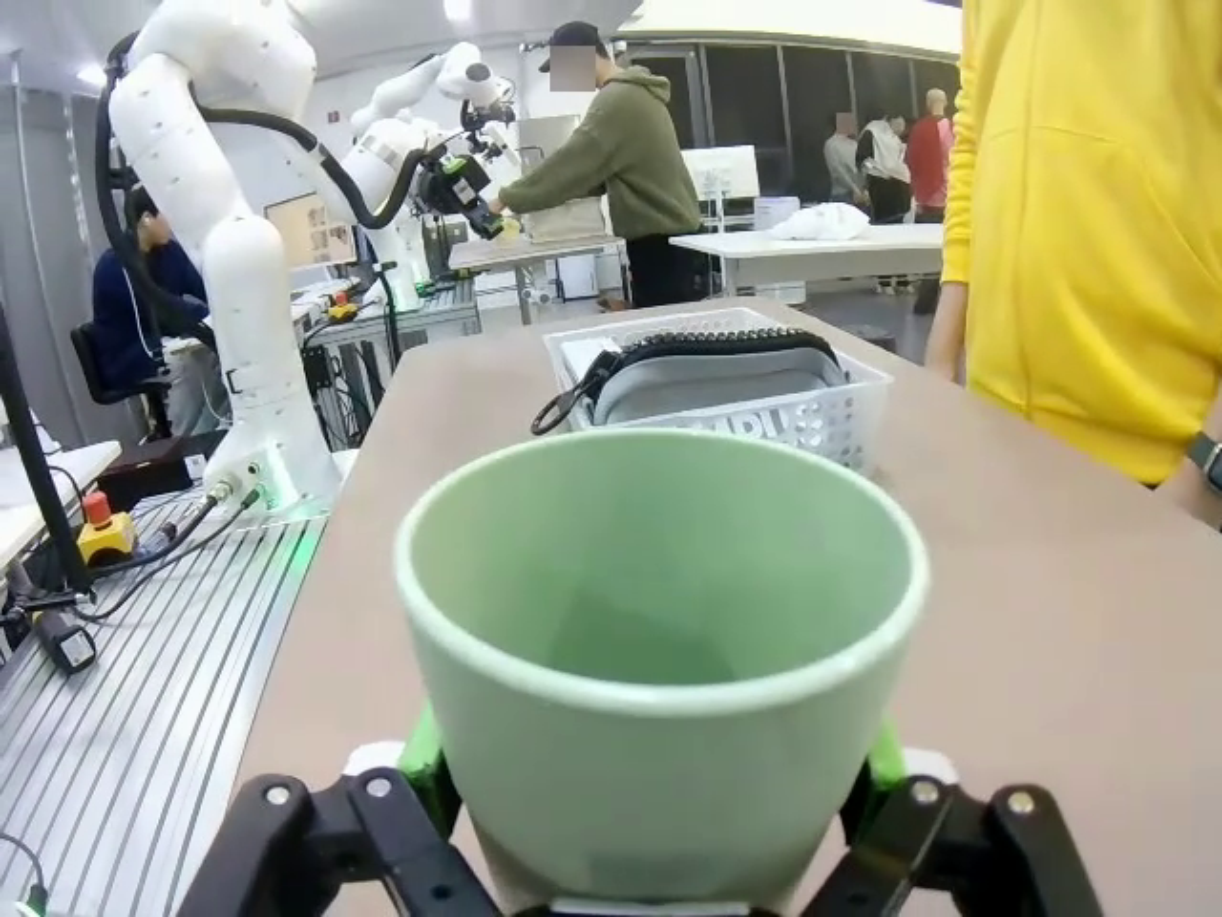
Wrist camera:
camera-to-basket @ (829, 421) distance:
44.4 cm
the grey pouch real-world length:
18.7 cm
lens-to-pale green cup distance:
14.3 cm
true width of the grey pouch:
5.1 cm
viewer distance to the grey pouch:
45.2 cm
